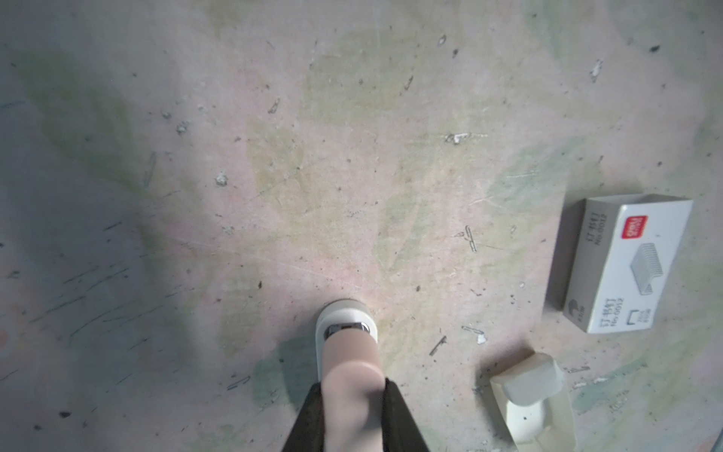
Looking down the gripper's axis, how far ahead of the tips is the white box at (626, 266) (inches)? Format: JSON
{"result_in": 1.1}

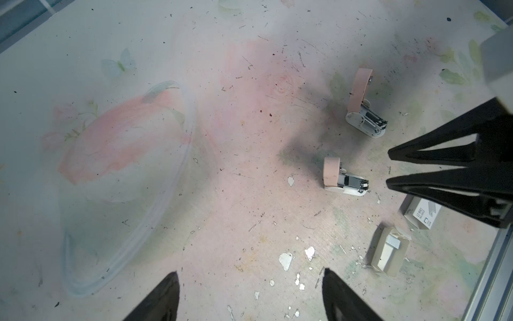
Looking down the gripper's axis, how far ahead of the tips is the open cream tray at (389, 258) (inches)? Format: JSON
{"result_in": 4.4}

